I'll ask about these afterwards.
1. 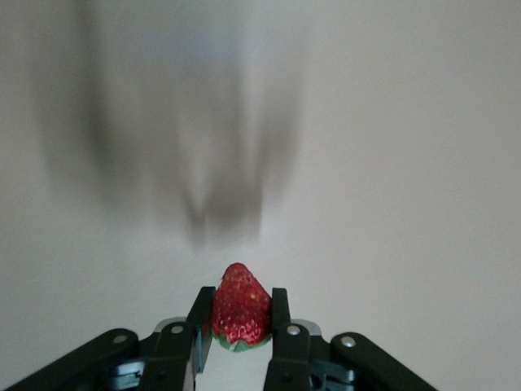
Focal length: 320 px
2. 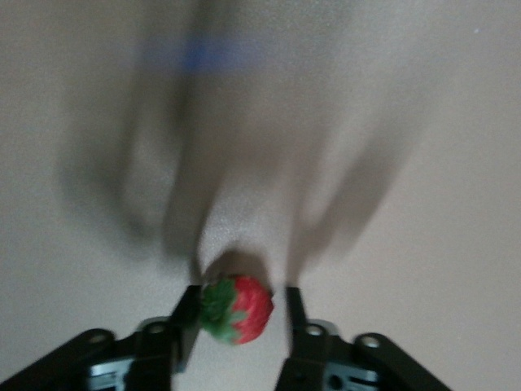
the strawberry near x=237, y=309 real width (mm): 33
